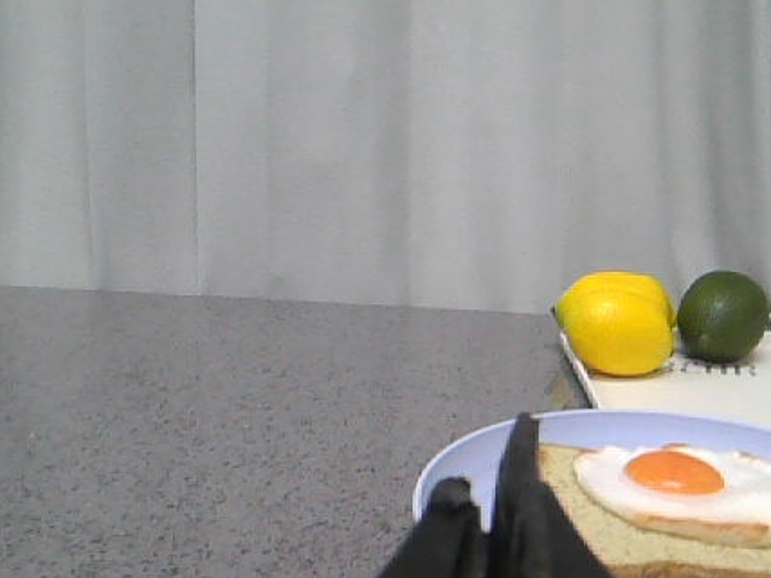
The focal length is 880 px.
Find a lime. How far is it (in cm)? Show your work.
Pixel: (723, 314)
Edge pixels: (712, 360), (734, 273)
Span in pixels = sqrt((734 - 712)^2 + (360 - 273)^2) = 90 px
Real span ≈ 6.8 cm
Distance = focal length * real span / span in pixels = 880 * 6.8 / 90 = 66.5 cm
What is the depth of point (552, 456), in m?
0.410
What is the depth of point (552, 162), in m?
0.776
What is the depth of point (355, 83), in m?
0.747
